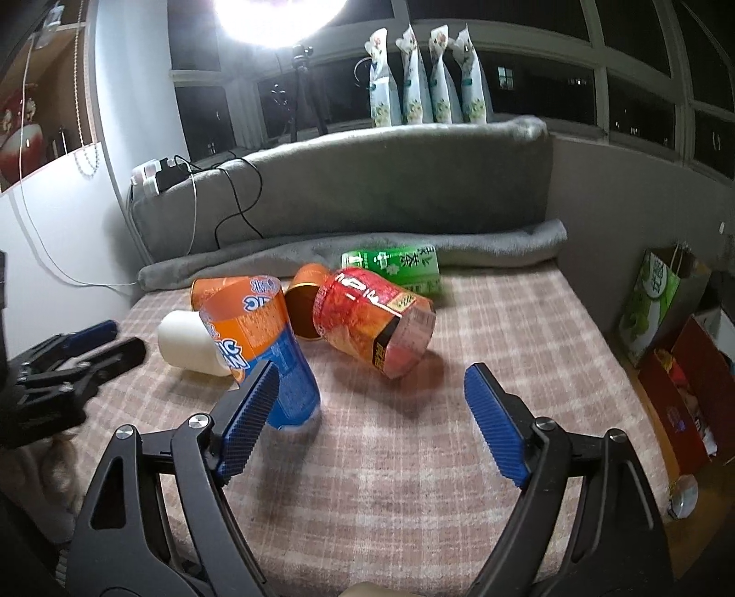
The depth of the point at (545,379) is 8.6 inches.
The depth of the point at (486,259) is 14.2 inches.
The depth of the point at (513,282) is 13.5 inches.
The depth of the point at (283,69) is 33.8 inches.
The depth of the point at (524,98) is 33.0 inches.
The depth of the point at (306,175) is 15.6 inches.
